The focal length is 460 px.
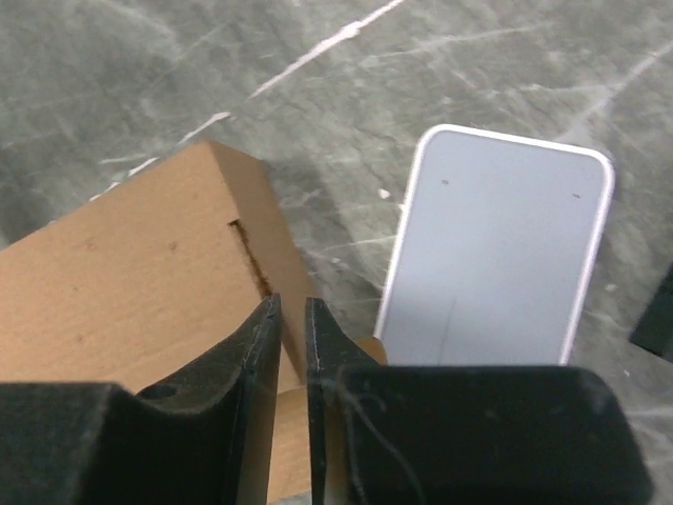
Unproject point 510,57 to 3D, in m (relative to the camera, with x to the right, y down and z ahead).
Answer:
(0.071, -0.080, 0.189)

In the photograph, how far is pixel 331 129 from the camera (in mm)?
200

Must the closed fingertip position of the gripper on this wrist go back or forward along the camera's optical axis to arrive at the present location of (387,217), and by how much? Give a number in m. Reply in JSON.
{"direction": "forward", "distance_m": 0.050}

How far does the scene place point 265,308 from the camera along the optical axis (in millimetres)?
130

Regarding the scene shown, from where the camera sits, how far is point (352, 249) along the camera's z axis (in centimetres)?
20.1

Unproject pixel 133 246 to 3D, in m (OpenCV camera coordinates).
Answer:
(-0.073, -0.002, 0.160)

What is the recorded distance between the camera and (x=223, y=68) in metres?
0.206

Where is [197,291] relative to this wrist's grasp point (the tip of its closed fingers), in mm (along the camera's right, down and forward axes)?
(-35, -4, 8)

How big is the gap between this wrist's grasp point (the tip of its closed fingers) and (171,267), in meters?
0.047

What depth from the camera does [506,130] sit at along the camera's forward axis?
19.0 centimetres

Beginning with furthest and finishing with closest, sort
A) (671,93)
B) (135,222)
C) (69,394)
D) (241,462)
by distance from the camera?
(671,93), (135,222), (241,462), (69,394)

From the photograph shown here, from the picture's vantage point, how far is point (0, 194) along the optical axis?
22.5 centimetres

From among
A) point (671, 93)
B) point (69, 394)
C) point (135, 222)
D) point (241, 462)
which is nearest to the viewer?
point (69, 394)

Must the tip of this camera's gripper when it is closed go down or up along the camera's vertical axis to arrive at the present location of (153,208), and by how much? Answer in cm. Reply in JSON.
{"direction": "up", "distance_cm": 3.3}

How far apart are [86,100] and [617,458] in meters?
0.250

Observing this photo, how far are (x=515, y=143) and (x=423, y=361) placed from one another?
88mm

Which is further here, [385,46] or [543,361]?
[385,46]

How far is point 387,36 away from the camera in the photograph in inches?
7.71

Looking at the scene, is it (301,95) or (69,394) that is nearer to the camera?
(69,394)

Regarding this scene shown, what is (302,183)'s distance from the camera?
203mm

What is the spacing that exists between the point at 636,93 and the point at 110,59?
23.1 cm

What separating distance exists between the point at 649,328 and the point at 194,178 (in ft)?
0.579

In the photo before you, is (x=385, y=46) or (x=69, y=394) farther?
(x=385, y=46)

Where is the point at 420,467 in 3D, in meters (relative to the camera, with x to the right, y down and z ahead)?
(0.005, 0.014, 0.030)

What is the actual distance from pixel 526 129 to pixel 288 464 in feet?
0.542

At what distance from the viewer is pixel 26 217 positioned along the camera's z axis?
22.3 centimetres

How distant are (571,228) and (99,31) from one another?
0.228m
